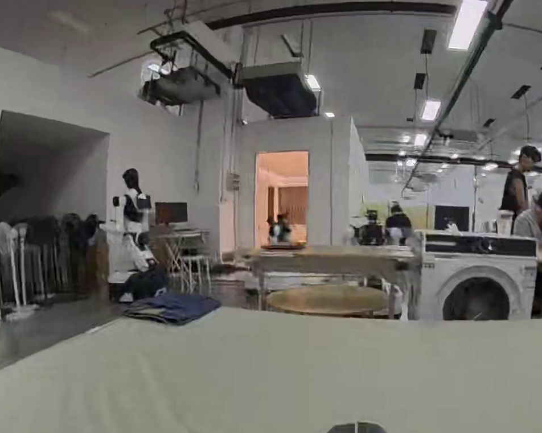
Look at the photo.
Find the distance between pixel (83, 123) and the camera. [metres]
4.248 metres
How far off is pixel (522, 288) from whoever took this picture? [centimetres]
117.4 centimetres
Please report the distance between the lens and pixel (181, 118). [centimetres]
646.3 centimetres
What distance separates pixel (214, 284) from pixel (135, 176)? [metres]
1.957 metres
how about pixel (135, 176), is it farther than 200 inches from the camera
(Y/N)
N
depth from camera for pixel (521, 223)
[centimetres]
186.2 centimetres
